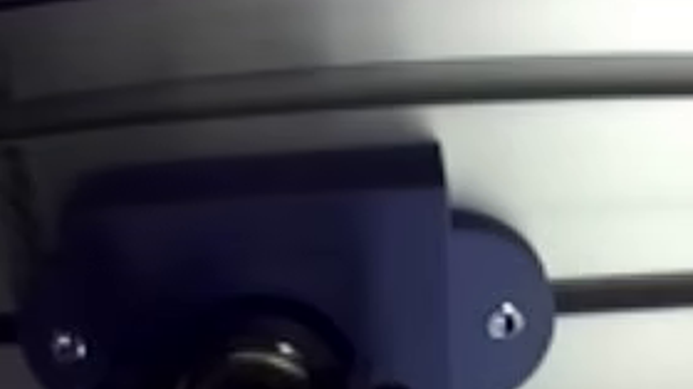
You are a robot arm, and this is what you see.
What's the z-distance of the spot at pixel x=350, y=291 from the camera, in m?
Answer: Its depth is about 0.180 m.
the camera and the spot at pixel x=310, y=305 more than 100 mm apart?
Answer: yep
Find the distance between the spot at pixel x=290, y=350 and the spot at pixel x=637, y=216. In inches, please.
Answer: 3.1 in
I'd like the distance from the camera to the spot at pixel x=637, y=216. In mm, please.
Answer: It's about 197 mm away.
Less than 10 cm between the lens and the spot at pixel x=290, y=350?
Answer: nope
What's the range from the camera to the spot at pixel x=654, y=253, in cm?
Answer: 20.0 cm, roughly.
